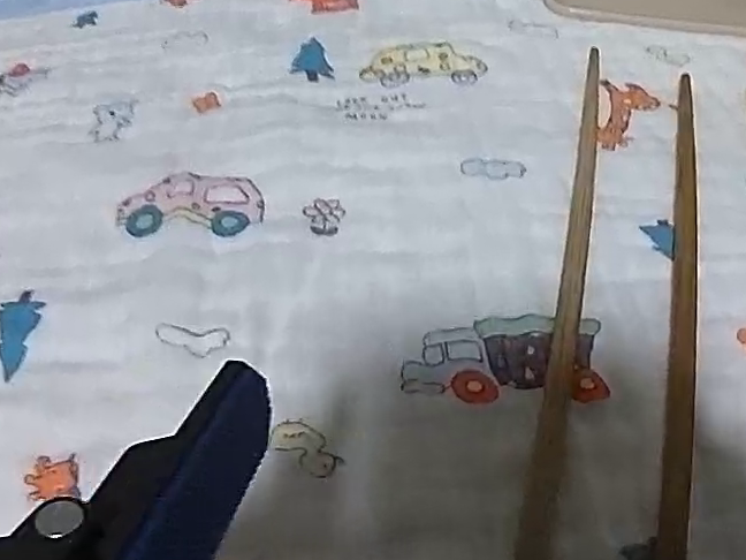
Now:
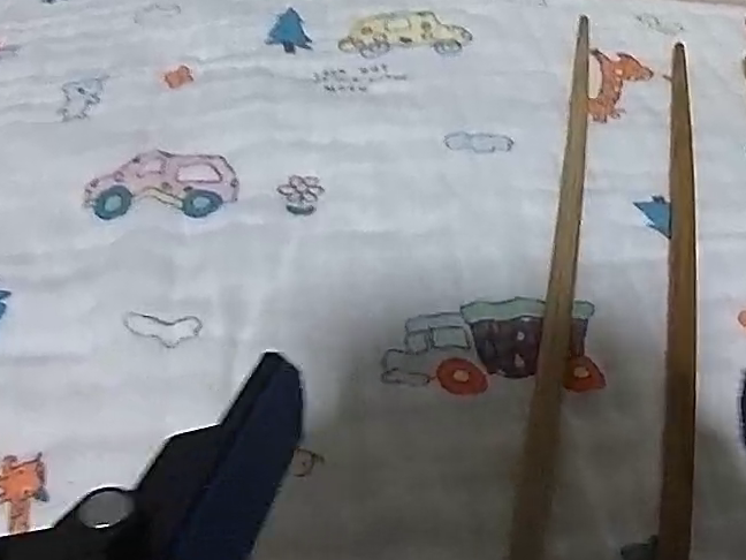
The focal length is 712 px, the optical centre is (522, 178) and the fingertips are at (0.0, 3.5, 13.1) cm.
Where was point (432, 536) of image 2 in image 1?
[444, 534]
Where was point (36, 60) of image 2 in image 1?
[67, 82]
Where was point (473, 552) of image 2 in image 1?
[483, 550]
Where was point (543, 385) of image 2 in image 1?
[551, 396]
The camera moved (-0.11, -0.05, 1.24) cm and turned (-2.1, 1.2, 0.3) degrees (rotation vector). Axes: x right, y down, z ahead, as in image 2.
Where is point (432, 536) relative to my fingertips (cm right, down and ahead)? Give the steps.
In image 1: (444, 534)
Lens distortion: significant, but it mostly cancels in the depth
With the camera's turn undone = (444, 534) rotated by (2.1, -1.2, -0.3) degrees = (432, 503)
Parallax in y = 503 - 536 = -33 px
Pixels from centre = 503 - 178 = 325 px
Depth = (focal length * move down - pixels from centre * move ahead) / parallax = (712 * (-0.05) - 325 * 1.24) / (-33) = (-35.6 - 403) / (-33) = -438.6 / (-33) = 13.3 cm
Right of the camera: about -1.9 cm
Down from the camera: about 7.4 cm
From the fingertips = (right, down, depth) - fingertips = (-1.9, 7.4, 13.3) - (0.0, 3.5, 13.1) = (-1.9, 3.9, 0.2) cm
Between the fingers? no
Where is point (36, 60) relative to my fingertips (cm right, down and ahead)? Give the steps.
In image 1: (67, 82)
Lens distortion: too large to triangulate
Estimated depth: about 24.1 cm
Right of the camera: about -20.1 cm
Down from the camera: about -4.9 cm
From the fingertips = (right, down, depth) - fingertips = (-20.1, -4.9, 24.1) - (0.0, 3.5, 13.1) = (-20.1, -8.4, 11.0) cm
Between the fingers? no
